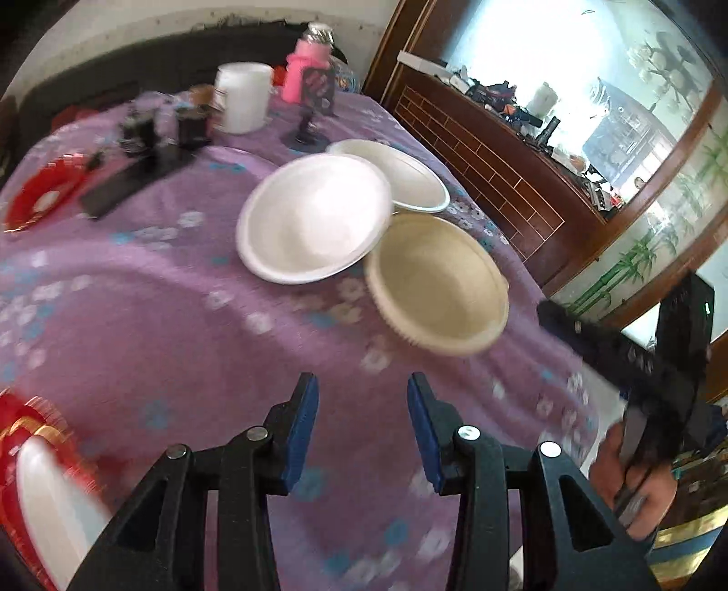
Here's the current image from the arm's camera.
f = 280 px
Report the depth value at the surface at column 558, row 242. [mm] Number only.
757
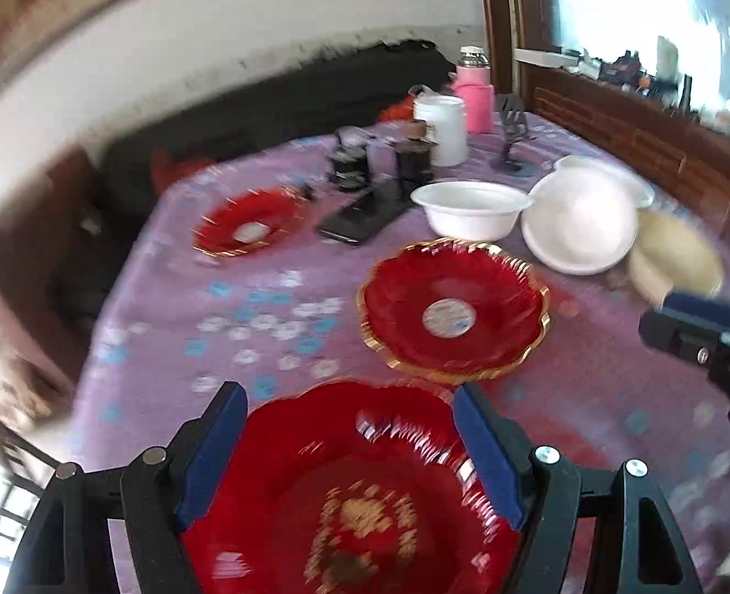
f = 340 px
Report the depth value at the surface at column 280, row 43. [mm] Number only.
1274
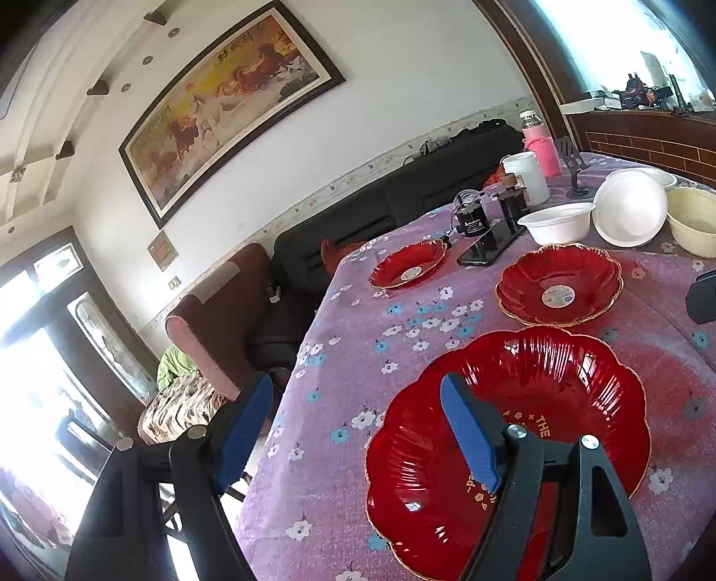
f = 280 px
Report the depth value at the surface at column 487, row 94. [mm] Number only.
1315
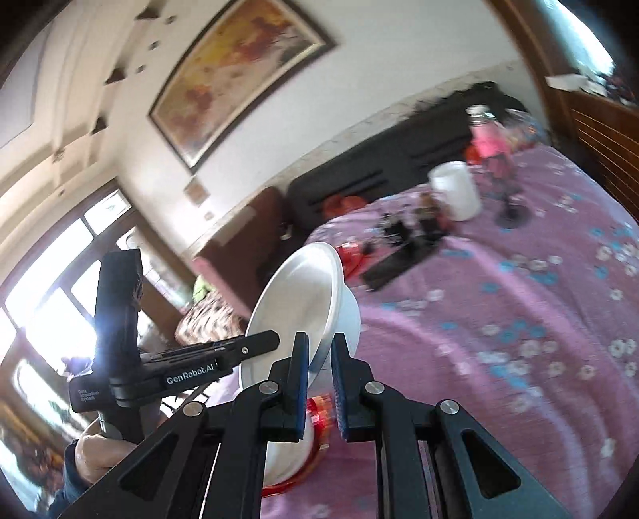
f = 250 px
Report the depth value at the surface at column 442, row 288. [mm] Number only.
359
